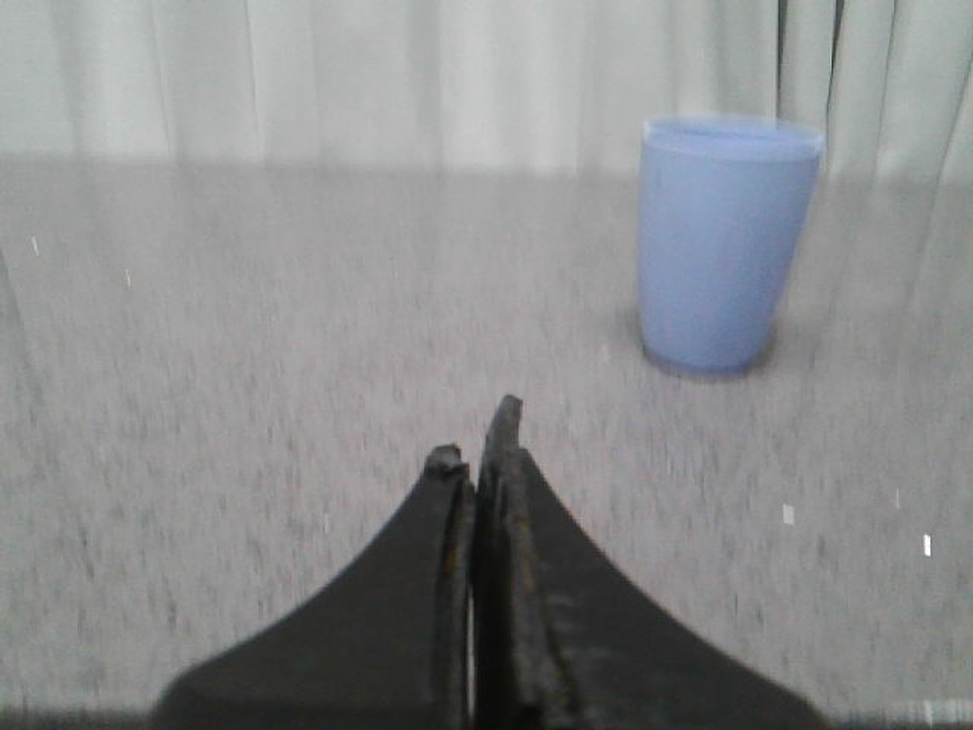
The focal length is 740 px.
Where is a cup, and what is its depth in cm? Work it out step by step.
Position in the image: (724, 245)
Opposite edges: (637, 238), (796, 251)
Span in pixels = sqrt((796 - 637)**2 + (251 - 238)**2) = 160 px
Physical span ~ 7.0 cm
Depth = focal length * physical span / span in pixels = 740 * 7.0 / 160 = 32.4 cm
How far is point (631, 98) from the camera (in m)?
0.75
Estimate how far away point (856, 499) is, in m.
0.27
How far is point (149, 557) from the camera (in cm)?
23.4
